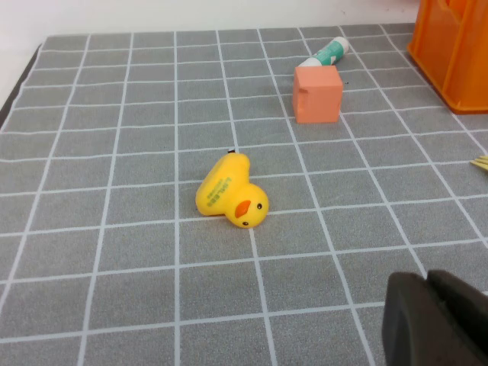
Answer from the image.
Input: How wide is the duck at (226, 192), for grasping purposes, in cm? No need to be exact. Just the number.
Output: 4
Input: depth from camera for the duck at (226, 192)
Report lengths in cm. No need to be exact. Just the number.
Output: 30
